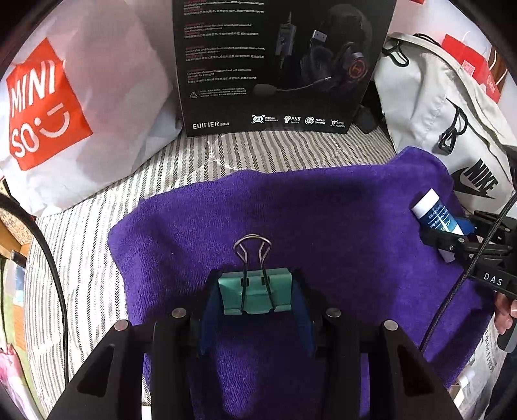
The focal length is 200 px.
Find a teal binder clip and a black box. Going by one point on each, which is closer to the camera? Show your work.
Teal binder clip: at (261, 290), depth ≈ 10.7 cm
Black box: at (266, 64), depth ≈ 14.0 cm
Depths: 10.7 < 14.0
Closer to the camera: teal binder clip
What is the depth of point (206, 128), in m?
0.20
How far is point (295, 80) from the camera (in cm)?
15.9
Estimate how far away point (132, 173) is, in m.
0.17
